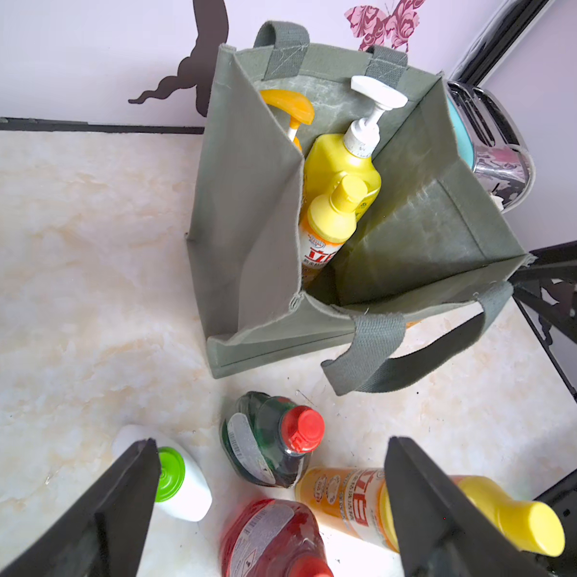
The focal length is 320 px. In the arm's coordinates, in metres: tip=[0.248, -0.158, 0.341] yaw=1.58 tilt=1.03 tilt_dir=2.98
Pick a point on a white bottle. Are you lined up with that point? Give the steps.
White bottle: at (184, 494)
Spot straight below the gripper: (204, 474)
Error right in the picture ≈ -0.014 m
Error up in the picture ≈ -0.011 m
Picture right, in the arm's axes = (cos(yaw), sin(yaw)) = (cos(1.58), sin(1.58)) = (-0.009, 1.000)
Picture up, in the arm's axes = (-sin(yaw), cos(yaw)) = (-1.000, -0.009)
Move = error right * picture right + error up * picture up = -0.014 * (-0.009, 1.000) + (-0.011) * (-1.000, -0.009) = (0.011, -0.014) m
New position = tip + move = (0.248, -0.158) + (0.011, -0.014) = (0.259, -0.172) m
Distance to move = sqrt(0.011^2 + (-0.014)^2) = 0.018 m
Lined up (within 0.02 m)? 0.018 < 0.02, so yes
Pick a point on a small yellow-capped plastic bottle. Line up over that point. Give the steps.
Small yellow-capped plastic bottle: at (328, 219)
Spot straight below the gripper: (204, 474)
Error right in the picture ≈ 0.096 m
Error up in the picture ≈ 0.206 m
Picture right, in the arm's axes = (cos(yaw), sin(yaw)) = (cos(1.58), sin(1.58)) = (-0.009, 1.000)
Picture up, in the arm's axes = (-sin(yaw), cos(yaw)) = (-1.000, -0.009)
Move = error right * picture right + error up * picture up = 0.096 * (-0.009, 1.000) + 0.206 * (-1.000, -0.009) = (-0.207, 0.094) m
New position = tip + move = (0.248, -0.158) + (-0.207, 0.094) = (0.041, -0.064) m
Distance to move = sqrt((-0.207)^2 + 0.094^2) = 0.227 m
Lined up to begin with (within 0.02 m)? 0.227 >= 0.02, so no
